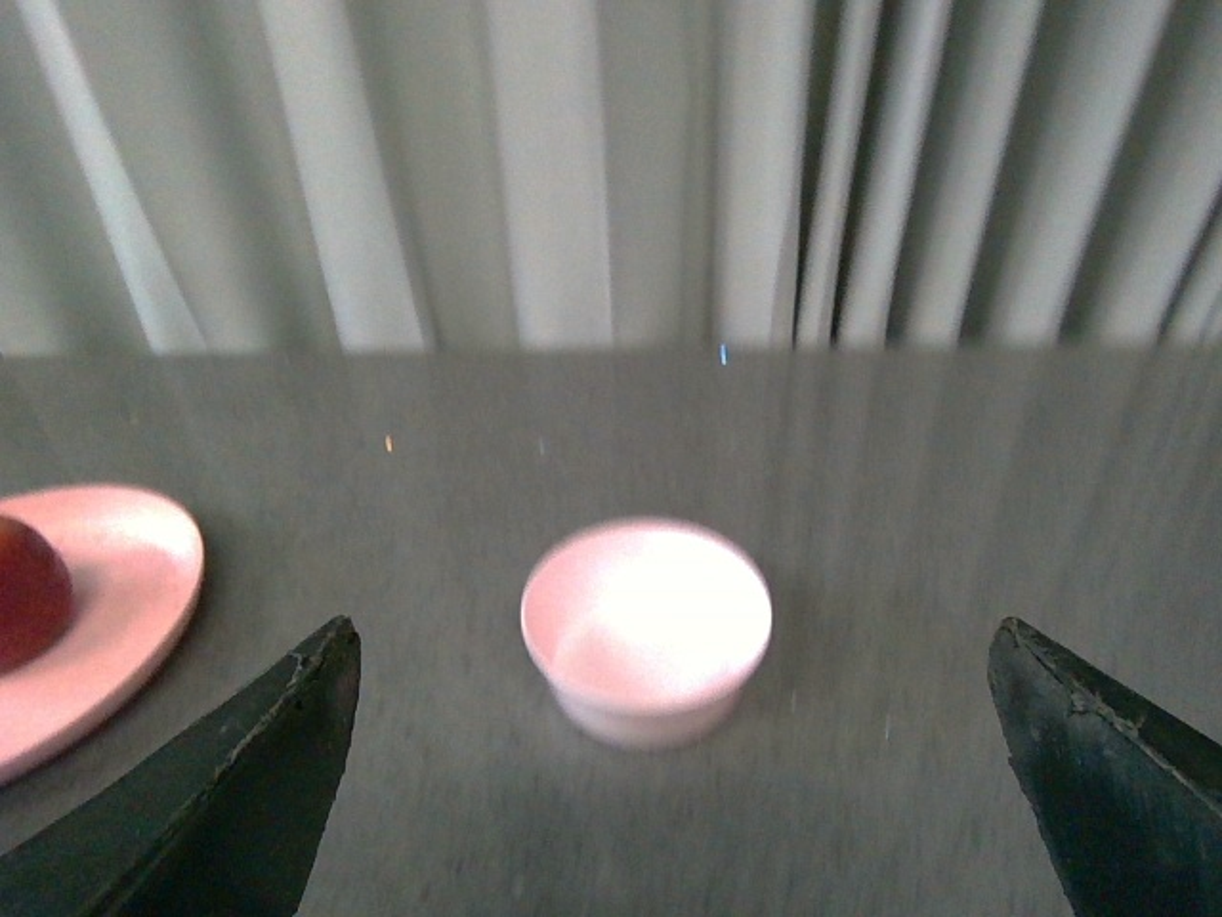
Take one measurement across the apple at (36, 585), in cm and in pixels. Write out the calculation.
Actual size ≈ 6.5 cm
Edge pixels: (36, 532), (36, 656)
Apparent size = 656 - 532 = 124 px
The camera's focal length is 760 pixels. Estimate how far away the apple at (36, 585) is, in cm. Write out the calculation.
Distance = focal length × actual size / apparent size = 760 × 6.5 / 124 = 39.8 cm
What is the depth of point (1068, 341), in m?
0.71
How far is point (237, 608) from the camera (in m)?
0.43
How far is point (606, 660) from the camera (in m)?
0.40
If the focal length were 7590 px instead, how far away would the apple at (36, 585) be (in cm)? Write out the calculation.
Distance = focal length × actual size / apparent size = 7590 × 6.5 / 124 = 397.9 cm
